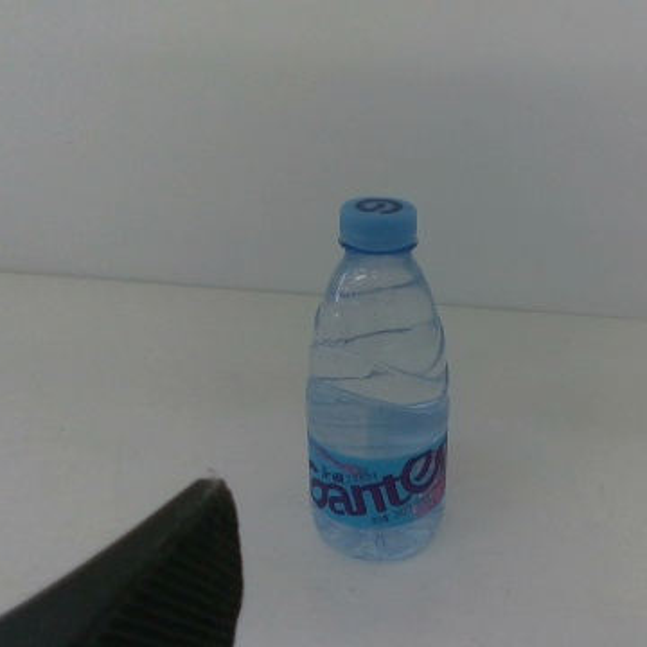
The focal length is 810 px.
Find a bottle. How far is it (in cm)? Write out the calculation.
Position in the image: (380, 371)
Edges: (310, 379), (448, 379)
Apparent size = 448 - 310 = 138 px
Actual size: about 6.0 cm
Depth = focal length * actual size / apparent size = 810 * 6.0 / 138 = 35.2 cm
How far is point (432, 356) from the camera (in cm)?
34.7
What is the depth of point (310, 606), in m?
0.350
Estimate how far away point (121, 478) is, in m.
0.424
